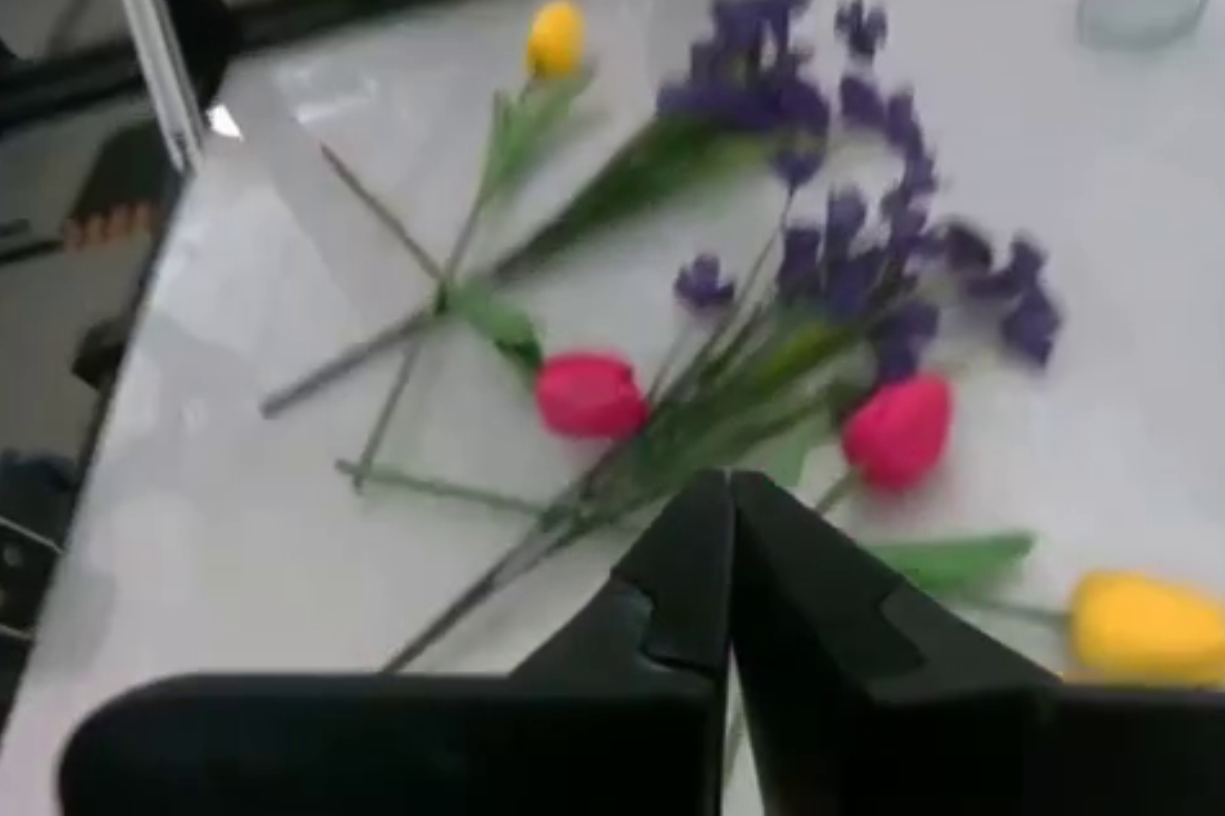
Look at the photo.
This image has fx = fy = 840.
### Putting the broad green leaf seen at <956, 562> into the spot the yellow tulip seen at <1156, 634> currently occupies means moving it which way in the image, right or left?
right

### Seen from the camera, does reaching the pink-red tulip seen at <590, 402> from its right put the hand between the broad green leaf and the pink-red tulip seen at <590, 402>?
yes

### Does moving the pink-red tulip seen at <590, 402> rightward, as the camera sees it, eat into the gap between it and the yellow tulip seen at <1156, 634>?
yes

